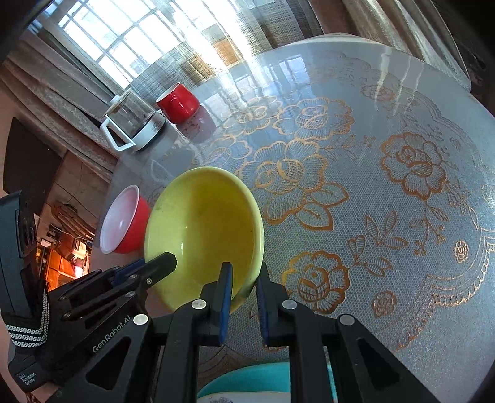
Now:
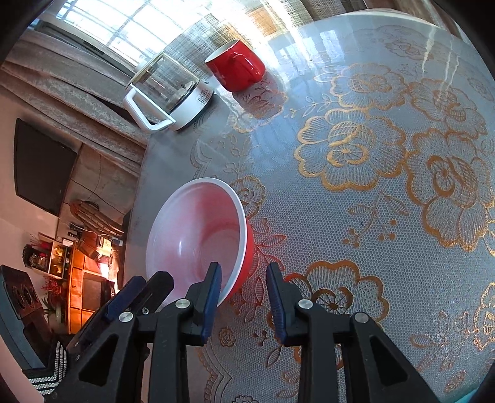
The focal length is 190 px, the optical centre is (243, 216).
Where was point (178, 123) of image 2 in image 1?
[138, 146]
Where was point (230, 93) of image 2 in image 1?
[174, 124]
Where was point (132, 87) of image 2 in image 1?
[107, 118]
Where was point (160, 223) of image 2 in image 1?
[110, 210]
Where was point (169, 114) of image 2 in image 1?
[131, 138]
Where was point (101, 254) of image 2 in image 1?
[76, 257]
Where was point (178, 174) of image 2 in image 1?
[131, 183]
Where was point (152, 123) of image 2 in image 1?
[119, 145]
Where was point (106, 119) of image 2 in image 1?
[89, 132]
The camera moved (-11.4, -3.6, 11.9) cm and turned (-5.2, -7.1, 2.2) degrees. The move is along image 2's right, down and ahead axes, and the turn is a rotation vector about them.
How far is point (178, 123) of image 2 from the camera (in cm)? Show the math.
In image 1: (138, 146)
Lens distortion: too large to triangulate
Depth ≈ 34.3 cm
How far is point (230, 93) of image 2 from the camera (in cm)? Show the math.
In image 1: (174, 124)
Lens distortion: too large to triangulate
Depth ≈ 32.0 cm
